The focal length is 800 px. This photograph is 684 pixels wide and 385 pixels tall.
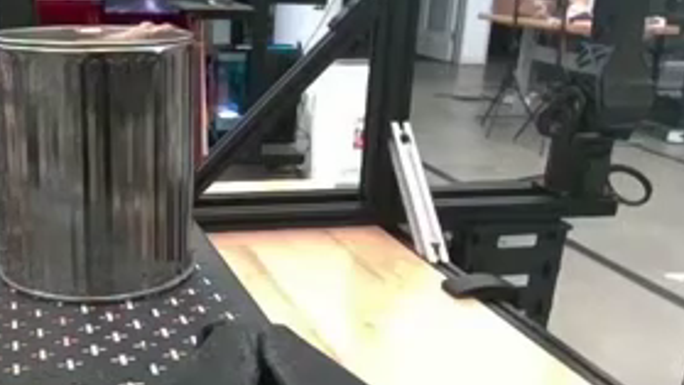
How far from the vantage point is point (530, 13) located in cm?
521.0

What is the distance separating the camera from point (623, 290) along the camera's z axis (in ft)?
9.690

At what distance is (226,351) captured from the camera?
9.3cm

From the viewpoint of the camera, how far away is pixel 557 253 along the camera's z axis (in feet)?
3.075

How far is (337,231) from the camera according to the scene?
81.7 centimetres

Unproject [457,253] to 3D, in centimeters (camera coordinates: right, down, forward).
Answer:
(11.7, 6.6, 87.6)

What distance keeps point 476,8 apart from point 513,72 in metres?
0.487

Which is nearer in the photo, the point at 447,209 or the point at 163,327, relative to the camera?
the point at 163,327

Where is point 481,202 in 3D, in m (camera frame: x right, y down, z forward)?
(0.144, 0.012, 0.894)

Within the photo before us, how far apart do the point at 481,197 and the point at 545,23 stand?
4511mm

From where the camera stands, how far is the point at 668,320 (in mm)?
2751

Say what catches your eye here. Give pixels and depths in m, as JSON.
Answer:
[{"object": "silver holder", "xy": [94, 158], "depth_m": 0.254}]

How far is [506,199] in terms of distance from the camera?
0.904 meters

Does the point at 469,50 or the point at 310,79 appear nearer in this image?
the point at 310,79

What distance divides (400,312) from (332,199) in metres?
0.255

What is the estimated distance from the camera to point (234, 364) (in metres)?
0.089

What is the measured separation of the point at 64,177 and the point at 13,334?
0.055 meters

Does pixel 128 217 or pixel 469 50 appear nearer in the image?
pixel 128 217
